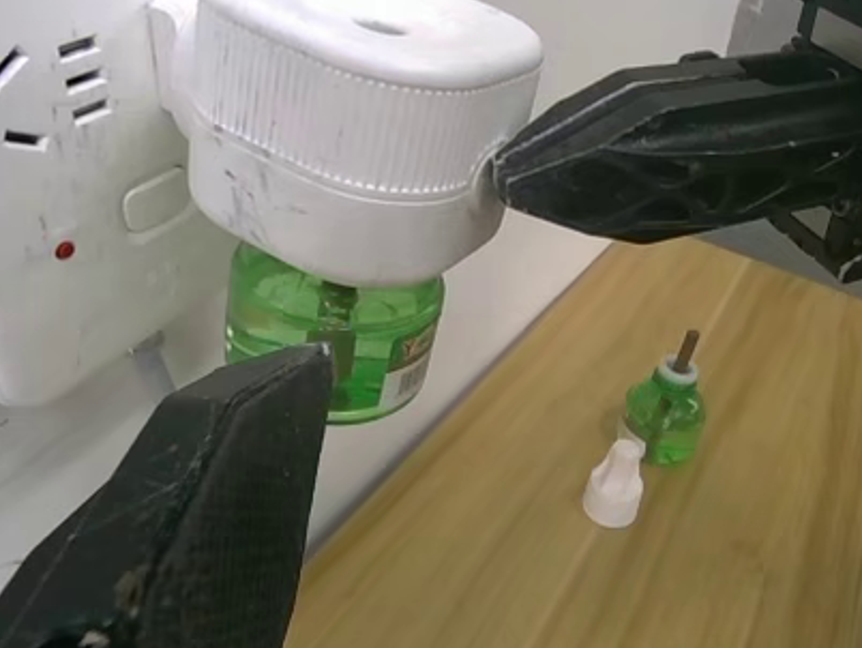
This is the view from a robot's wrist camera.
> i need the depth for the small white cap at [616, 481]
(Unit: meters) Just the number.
0.389
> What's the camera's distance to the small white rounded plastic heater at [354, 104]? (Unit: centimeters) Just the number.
12.2
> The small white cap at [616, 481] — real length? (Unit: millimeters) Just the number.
40
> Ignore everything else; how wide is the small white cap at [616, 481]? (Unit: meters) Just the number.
0.025
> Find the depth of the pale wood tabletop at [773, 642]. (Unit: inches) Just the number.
14.1
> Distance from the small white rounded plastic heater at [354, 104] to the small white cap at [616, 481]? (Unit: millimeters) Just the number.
296
